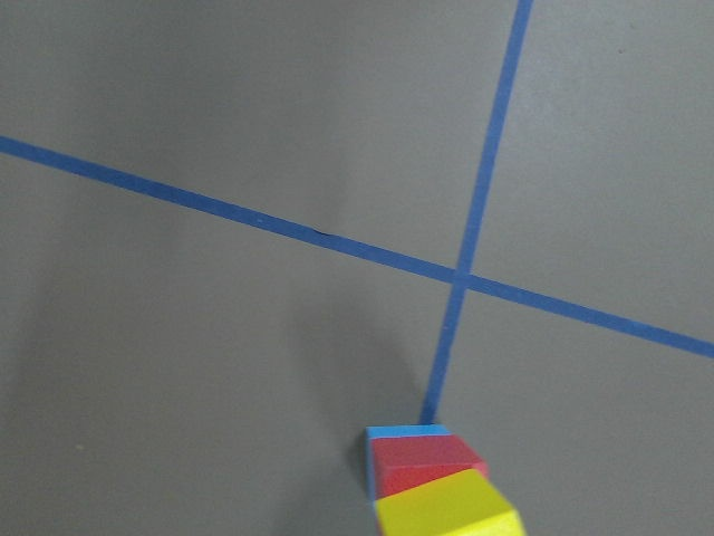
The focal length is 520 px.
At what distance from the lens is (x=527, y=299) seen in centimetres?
36.0

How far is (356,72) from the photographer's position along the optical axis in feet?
1.187

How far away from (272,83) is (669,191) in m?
0.294

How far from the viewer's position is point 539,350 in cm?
35.8

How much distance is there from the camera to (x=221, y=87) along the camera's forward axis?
0.353m

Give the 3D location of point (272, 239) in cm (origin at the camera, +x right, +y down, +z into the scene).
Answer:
(-5.7, -2.1, 34.8)

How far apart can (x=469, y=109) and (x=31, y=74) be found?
29.7 centimetres

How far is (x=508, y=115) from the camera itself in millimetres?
368

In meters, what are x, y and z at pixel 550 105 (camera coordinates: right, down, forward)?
(0.139, -0.118, 0.371)

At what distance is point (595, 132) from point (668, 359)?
16.9cm

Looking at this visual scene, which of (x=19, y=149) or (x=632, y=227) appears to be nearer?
(x=19, y=149)

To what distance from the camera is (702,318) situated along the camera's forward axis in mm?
369

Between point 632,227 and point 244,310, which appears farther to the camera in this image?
point 632,227

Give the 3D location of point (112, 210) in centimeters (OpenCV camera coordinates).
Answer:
(-16.1, -3.9, 34.1)

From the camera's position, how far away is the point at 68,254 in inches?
13.26

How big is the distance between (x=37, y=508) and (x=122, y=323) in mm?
127

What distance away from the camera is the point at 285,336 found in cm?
34.5

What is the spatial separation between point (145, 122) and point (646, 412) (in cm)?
39.8

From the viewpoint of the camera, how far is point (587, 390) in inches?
14.13

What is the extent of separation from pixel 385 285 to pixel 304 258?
0.191ft
